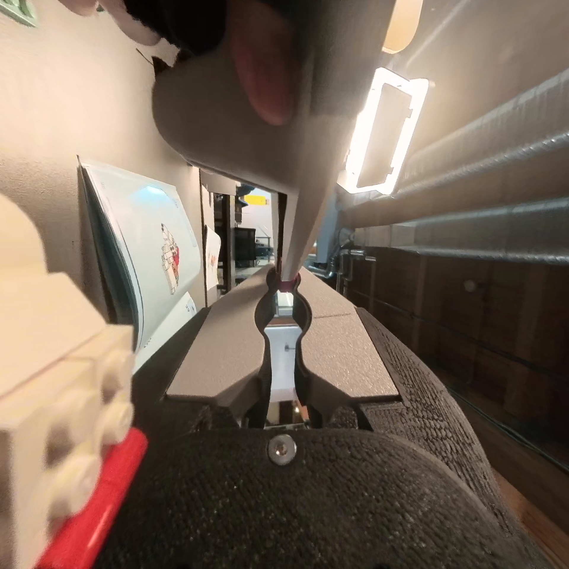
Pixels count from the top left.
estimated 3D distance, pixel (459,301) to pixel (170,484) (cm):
366.8
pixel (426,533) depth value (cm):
4.0
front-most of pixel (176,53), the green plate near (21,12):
green plate near (21,12)
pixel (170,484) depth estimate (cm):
4.5
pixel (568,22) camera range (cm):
172.9
